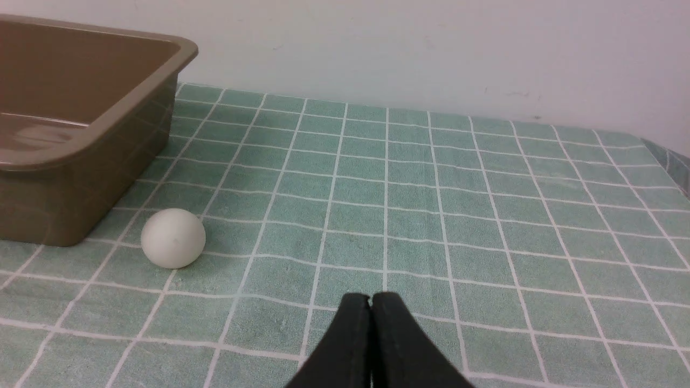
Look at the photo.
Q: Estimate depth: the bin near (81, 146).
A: 28.5 cm
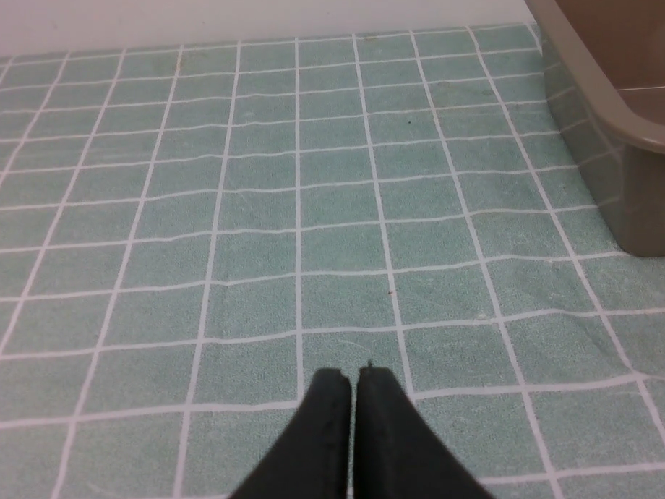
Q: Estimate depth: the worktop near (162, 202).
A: 38.5 cm
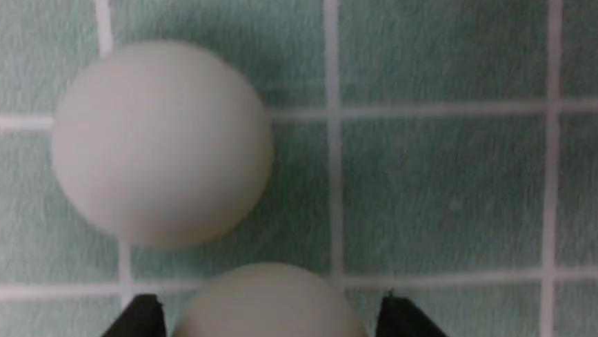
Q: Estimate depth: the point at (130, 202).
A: 11.1 cm
